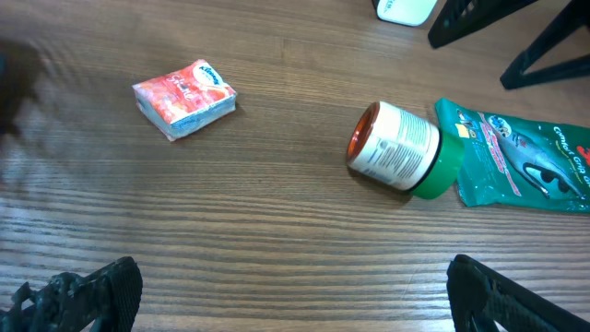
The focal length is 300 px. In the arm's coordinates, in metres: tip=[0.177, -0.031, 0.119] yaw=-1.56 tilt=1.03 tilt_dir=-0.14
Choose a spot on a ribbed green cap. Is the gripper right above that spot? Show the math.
Ribbed green cap: pixel (441, 176)
Going straight down, the gripper lands at: (245, 313)
Gap right in the picture ≈ 0.151 m
Gap up in the picture ≈ 0.107 m
Picture right, in the arm's axes = (cos(yaw), sin(yaw)) = (cos(-1.56), sin(-1.56)) = (0.011, -1.000)
Picture up, in the arm's axes = (-sin(yaw), cos(yaw)) = (1.000, 0.011)
Move = gap right × picture right + gap up × picture up = 0.151 × (0.011, -1.000) + 0.107 × (1.000, 0.011) = (0.109, -0.150) m
New position = tip + move = (0.177, -0.031) + (0.109, -0.150) = (0.286, -0.181) m
Distance to move = √(0.109² + (-0.150)²) = 0.185 m
Lined up (within 0.02 m)? 0.185 ≥ 0.02, so no
